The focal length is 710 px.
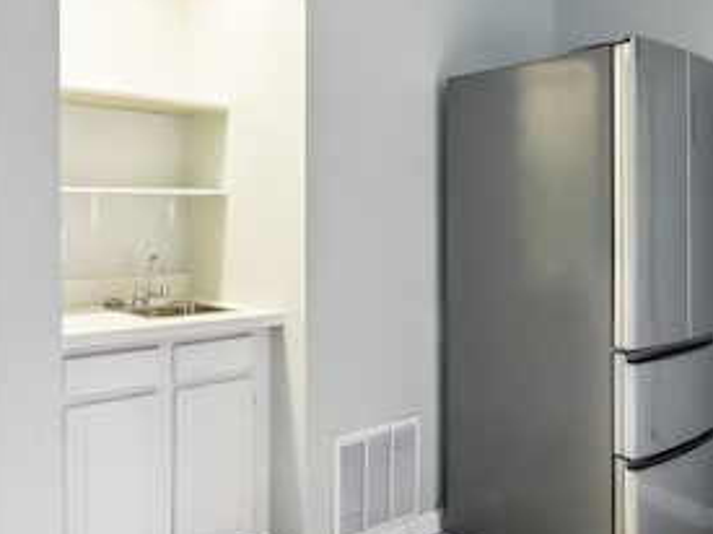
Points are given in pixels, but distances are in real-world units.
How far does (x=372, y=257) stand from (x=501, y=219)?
509 mm

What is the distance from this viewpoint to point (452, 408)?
3.09 m

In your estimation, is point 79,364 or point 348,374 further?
point 348,374

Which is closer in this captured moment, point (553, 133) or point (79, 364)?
point (79, 364)

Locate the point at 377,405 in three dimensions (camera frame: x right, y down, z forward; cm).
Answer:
(5, 53, 286)

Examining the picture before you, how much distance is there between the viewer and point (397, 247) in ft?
9.58

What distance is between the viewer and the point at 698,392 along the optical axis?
2933mm

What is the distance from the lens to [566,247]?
268 centimetres

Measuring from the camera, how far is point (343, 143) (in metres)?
2.66

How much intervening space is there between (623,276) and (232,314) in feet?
4.30

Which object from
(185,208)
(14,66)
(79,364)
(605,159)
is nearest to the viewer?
(14,66)

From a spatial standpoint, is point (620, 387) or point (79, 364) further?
point (620, 387)

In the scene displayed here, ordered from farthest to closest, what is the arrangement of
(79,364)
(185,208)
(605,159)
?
(185,208), (605,159), (79,364)

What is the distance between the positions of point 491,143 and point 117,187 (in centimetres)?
149

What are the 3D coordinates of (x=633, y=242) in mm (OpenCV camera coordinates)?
(867, -94, 2529)

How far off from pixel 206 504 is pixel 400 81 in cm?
177

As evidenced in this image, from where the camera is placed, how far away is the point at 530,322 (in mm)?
2795

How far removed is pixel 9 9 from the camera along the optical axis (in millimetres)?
1662

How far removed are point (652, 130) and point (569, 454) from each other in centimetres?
114

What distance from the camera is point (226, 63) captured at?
2741mm

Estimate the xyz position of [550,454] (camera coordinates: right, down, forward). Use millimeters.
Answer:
(651, 654, 2764)

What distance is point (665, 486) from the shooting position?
271 centimetres

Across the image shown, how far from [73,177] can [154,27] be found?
0.73 meters
